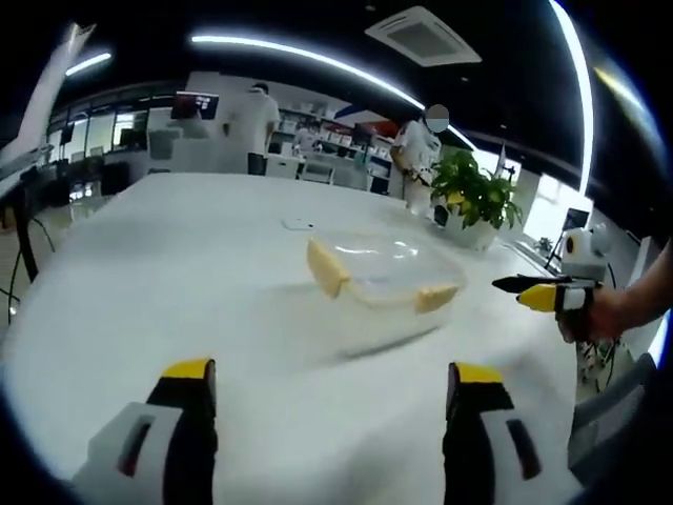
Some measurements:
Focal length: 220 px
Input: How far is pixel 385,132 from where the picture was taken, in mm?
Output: 5001
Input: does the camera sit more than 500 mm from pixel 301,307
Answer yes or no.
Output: No.
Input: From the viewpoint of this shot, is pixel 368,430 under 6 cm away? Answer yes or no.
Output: No.
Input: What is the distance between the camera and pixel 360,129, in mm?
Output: 3591
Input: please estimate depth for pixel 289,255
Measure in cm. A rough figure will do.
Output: 32
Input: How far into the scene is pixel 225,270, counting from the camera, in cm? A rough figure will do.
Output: 25
